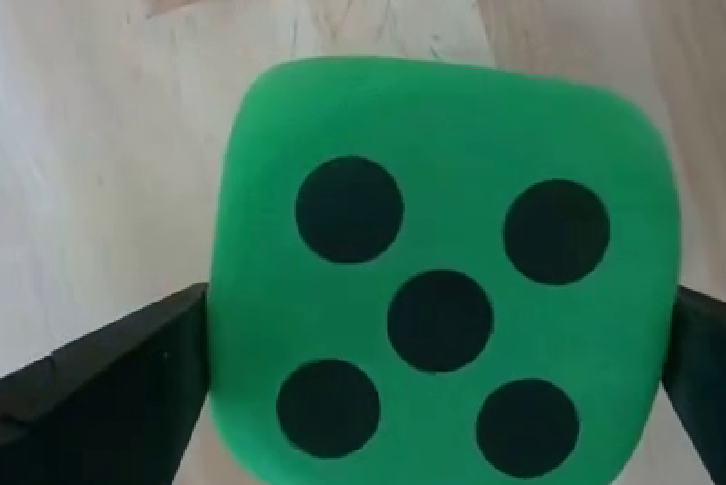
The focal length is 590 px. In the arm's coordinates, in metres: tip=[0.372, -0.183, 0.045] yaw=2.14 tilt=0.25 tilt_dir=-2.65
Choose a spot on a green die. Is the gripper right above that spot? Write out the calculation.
Green die: pixel (447, 258)
Going straight down, the gripper lands at: (436, 304)
Gap right in the image ≈ 0.000 m
Gap up in the image ≈ 0.012 m
Image right, in the arm's axes = (cos(yaw), sin(yaw)) = (cos(2.14), sin(2.14)) = (-0.539, 0.842)
Image up, in the arm's axes = (-sin(yaw), cos(yaw)) = (-0.842, -0.539)
Move = gap right × image right + gap up × image up = 0.000 × (-0.539, 0.842) + 0.012 × (-0.842, -0.539) = (-0.010, -0.006) m
New position = tip + move = (0.372, -0.183) + (-0.010, -0.006) = (0.362, -0.189) m
Length of the move = √((-0.010)² + (-0.006)²) = 0.012 m
Lined up (within 0.02 m)? 0.012 < 0.02, so yes
